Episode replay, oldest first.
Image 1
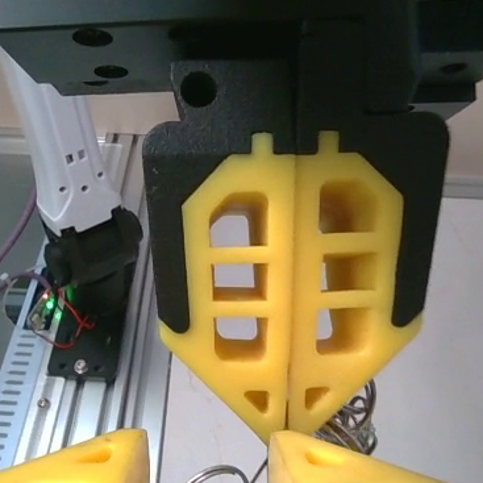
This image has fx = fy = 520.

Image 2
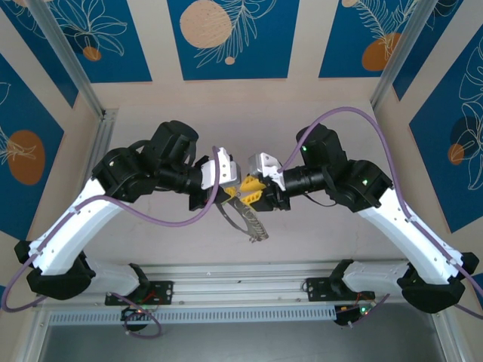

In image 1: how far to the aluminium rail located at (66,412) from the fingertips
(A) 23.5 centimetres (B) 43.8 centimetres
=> (B)
